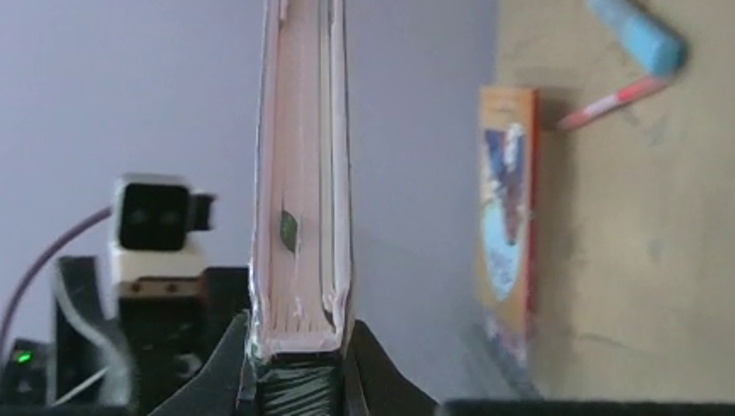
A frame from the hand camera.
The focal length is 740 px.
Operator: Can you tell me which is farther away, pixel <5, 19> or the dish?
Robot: Not in this picture
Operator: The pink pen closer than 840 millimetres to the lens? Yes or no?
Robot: Yes
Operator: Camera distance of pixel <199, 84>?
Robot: 752 millimetres
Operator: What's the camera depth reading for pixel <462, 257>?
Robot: 831 millimetres
